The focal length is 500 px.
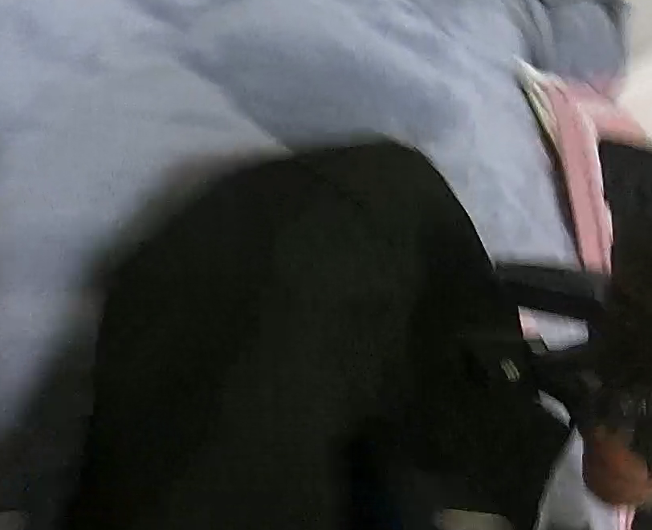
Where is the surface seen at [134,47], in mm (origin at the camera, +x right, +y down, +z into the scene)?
(-74, -90, 179)

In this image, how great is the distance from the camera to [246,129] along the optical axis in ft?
0.694

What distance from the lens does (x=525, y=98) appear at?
60.7 centimetres

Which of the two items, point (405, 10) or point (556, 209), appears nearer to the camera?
point (405, 10)

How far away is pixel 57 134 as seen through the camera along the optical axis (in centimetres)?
14.2

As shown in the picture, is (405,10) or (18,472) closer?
(18,472)

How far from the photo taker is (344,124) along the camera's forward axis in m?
0.275

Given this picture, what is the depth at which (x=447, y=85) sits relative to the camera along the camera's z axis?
42.5 centimetres

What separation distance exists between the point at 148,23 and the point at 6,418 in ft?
0.555

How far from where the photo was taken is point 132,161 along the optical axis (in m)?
0.162

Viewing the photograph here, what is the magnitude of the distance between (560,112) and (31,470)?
2.218 feet

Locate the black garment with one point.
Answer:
(288, 350)

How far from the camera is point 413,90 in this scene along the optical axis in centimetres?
36.1

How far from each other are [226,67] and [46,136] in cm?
10.2

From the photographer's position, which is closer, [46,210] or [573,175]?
[46,210]

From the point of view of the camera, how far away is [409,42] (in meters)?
0.391

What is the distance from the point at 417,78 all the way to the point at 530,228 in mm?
212

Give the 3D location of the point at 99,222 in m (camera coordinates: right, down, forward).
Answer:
(-0.070, -0.014, 0.144)
